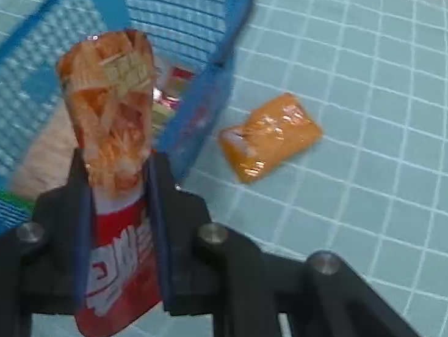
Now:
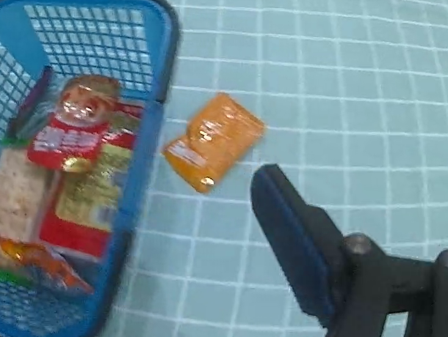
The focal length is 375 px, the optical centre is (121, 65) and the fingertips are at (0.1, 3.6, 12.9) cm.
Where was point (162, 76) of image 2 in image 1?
[224, 43]
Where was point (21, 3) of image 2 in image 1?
out of view
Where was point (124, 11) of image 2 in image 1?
out of view
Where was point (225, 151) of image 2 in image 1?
[277, 148]
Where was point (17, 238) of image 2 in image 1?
[53, 175]
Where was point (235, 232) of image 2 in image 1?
[265, 230]
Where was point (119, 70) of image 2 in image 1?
[195, 47]
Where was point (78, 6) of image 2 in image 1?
out of view
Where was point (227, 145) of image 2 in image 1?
[281, 143]
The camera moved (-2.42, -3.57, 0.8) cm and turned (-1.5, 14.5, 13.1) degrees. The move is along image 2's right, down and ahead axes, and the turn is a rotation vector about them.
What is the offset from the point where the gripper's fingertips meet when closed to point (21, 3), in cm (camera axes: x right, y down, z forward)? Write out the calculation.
Same point in image 1: out of view, so can't triangulate
Depth ≈ 31.9 cm
Right of the camera ≈ -8.8 cm
Down from the camera ≈ -5.4 cm
From the fingertips = (right, down, depth) − fingertips = (-8.8, -5.4, 31.9) − (0.1, 3.6, 12.9) = (-8.9, -9.0, 19.0) cm
Between the fingers? no
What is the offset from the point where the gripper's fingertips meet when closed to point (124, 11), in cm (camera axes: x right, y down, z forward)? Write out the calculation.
Same point in image 1: out of view, so can't triangulate
Depth ≈ 29.8 cm
Right of the camera = (x − centre x) × depth / focal length = (124 − 121) × 29.8 / 375 = 0.2 cm
Down from the camera = (y − centre y) × depth / focal length = (11 − 65) × 29.8 / 375 = -4.3 cm
From the fingertips = (right, down, depth) − fingertips = (0.2, -4.3, 29.8) − (0.1, 3.6, 12.9) = (0.1, -7.9, 16.9) cm
Between the fingers? no
